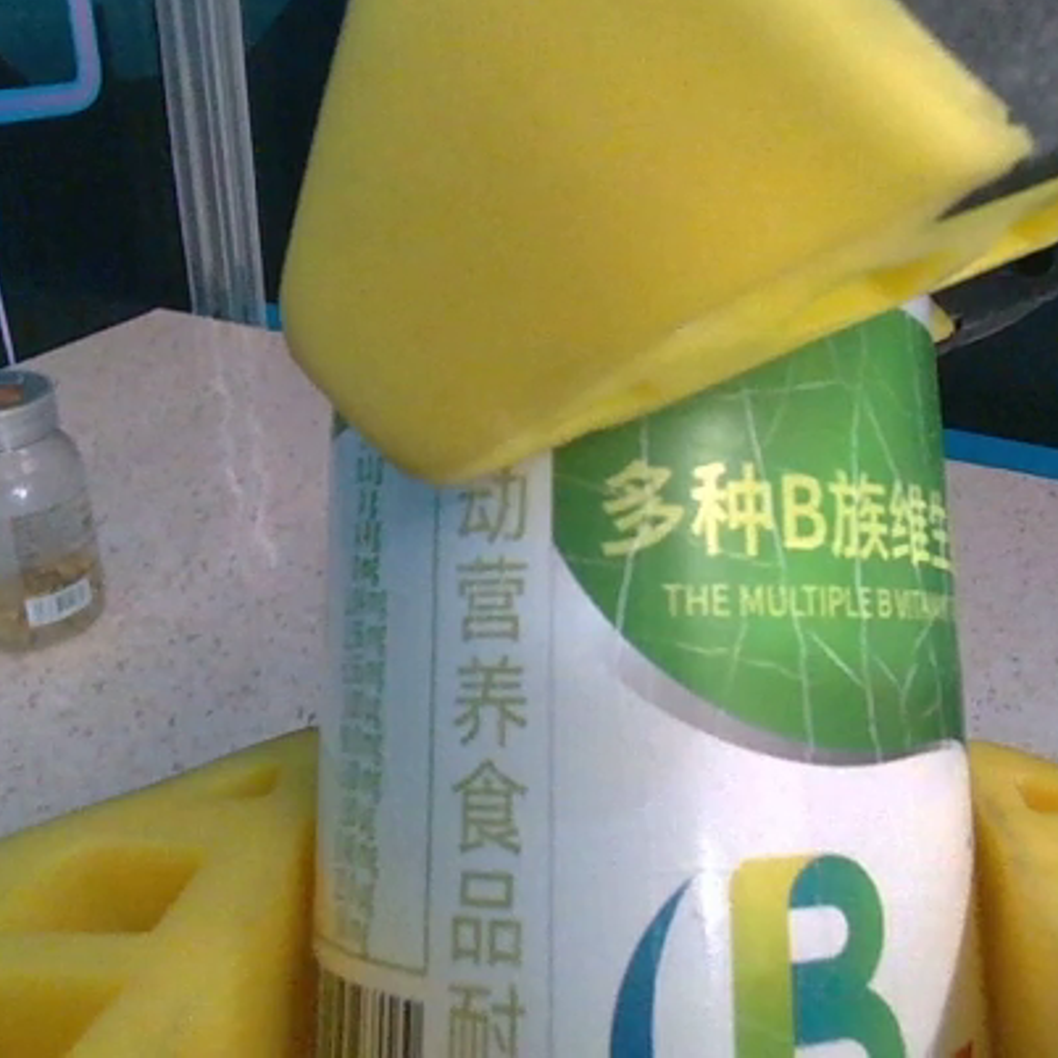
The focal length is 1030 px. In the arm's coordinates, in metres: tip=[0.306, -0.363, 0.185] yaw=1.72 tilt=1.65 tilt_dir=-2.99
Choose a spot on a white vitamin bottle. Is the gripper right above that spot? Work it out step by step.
White vitamin bottle: at (661, 664)
Where the gripper would land: below the picture
Gap right in the picture ≈ 0.000 m
Gap up in the picture ≈ -0.023 m, after correcting for the viewing angle (in raw pixels, the point is above the landing spot)
Picture right, in the arm's axes = (cos(yaw), sin(yaw)) = (cos(1.72), sin(1.72)) = (-0.149, 0.989)
Picture up, in the arm's axes = (-sin(yaw), cos(yaw)) = (-0.989, -0.149)
Move = gap right × picture right + gap up × picture up = 0.000 × (-0.149, 0.989) + (-0.023) × (-0.989, -0.149) = (0.023, 0.003) m
Target = tip + move = (0.306, -0.363) + (0.023, 0.003) = (0.329, -0.360) m
Distance to move = √(0.023² + 0.003²) = 0.023 m
Lined up (within 0.02 m)? 0.023 ≥ 0.02, so no
